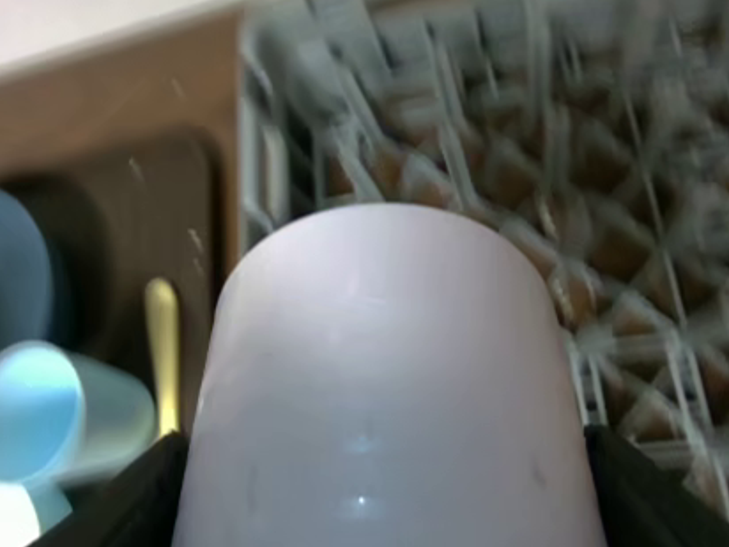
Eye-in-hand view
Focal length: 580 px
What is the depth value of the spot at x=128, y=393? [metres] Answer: I'd estimate 0.362 m.
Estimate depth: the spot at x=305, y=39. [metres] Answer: Estimated at 0.357 m.
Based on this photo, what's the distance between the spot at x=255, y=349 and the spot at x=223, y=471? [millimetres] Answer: Roughly 17 mm in a straight line.
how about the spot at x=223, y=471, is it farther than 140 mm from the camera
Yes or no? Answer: No
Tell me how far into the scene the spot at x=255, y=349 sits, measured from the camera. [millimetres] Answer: Close to 84 mm.
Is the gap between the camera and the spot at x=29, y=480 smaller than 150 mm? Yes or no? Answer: No
